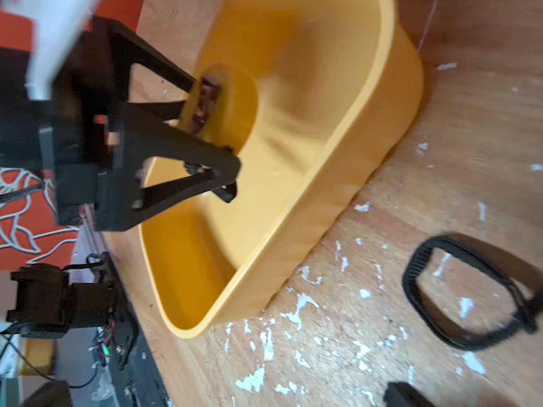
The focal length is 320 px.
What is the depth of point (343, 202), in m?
0.199
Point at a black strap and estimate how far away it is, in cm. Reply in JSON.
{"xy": [454, 336], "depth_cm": 15.8}
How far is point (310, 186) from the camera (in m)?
0.161
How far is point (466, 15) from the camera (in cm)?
17.2
